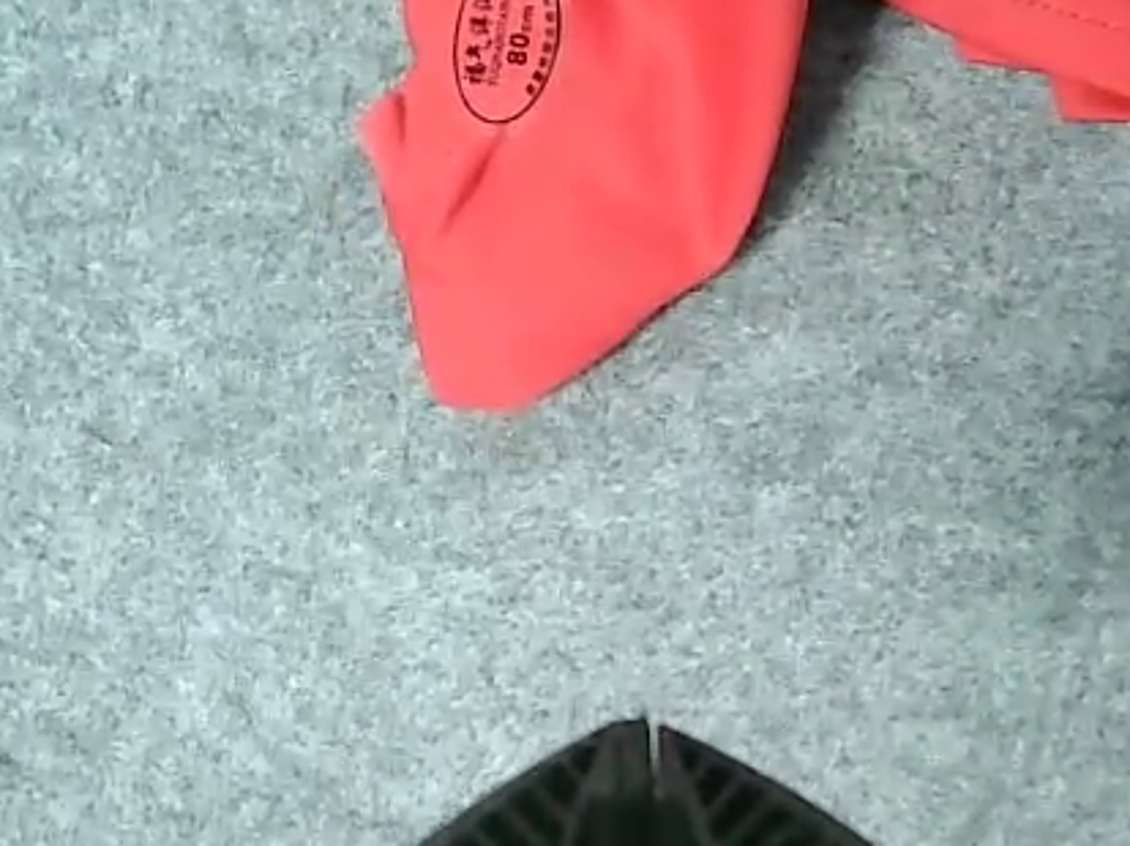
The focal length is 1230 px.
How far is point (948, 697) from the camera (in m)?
0.24
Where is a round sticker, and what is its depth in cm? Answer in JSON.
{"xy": [509, 12], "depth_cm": 23.6}
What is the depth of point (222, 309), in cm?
27.5
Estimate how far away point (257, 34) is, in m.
0.27
